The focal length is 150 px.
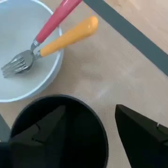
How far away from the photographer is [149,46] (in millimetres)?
245

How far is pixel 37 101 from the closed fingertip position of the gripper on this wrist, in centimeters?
4.4

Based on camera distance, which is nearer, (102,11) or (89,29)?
(89,29)

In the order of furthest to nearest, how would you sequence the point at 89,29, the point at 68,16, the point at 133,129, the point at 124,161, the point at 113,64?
the point at 68,16 → the point at 113,64 → the point at 124,161 → the point at 89,29 → the point at 133,129

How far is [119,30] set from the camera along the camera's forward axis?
0.842ft

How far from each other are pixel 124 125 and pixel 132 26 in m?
0.210

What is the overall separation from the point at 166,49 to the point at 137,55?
1.71 inches

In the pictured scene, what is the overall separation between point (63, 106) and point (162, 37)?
21.9 cm

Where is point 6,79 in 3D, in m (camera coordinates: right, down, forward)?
(-0.133, -0.008, 0.252)

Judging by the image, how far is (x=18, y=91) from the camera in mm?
229

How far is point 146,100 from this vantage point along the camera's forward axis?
0.757 ft

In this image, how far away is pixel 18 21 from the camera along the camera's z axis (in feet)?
0.776

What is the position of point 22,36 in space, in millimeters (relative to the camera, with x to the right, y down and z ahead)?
(-106, -83, 256)

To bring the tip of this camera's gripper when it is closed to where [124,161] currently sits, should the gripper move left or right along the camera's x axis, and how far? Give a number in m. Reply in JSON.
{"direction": "right", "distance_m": 0.053}

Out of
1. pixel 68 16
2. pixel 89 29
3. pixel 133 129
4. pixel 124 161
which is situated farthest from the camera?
pixel 68 16

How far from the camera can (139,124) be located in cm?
7.5

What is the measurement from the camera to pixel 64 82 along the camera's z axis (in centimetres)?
25.3

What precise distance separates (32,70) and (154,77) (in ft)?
0.645

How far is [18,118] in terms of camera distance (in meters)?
0.118

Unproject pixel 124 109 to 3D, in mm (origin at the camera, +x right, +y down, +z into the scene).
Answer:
(26, 16, 97)

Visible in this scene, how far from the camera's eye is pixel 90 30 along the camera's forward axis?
14.0cm

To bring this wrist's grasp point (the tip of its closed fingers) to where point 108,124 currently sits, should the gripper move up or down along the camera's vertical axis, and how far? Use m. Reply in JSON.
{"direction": "down", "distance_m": 0.043}

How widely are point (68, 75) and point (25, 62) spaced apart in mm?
75

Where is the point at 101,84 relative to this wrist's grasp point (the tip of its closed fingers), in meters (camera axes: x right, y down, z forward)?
(0.023, -0.019, 0.135)

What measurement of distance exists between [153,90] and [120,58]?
0.070 m

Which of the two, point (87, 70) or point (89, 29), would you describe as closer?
point (89, 29)
